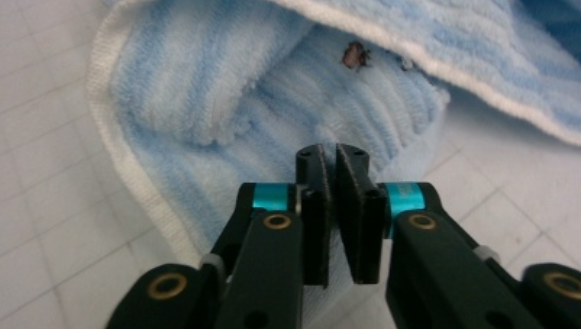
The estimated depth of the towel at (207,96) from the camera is 4.6in.
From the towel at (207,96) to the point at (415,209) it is 3.2in.
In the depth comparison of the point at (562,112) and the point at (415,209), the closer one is the point at (415,209).
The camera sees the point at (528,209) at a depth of 4.3in.
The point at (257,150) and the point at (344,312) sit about 2.2in from each other.
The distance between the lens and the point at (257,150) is 4.1in.
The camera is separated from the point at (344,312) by 3.4in.
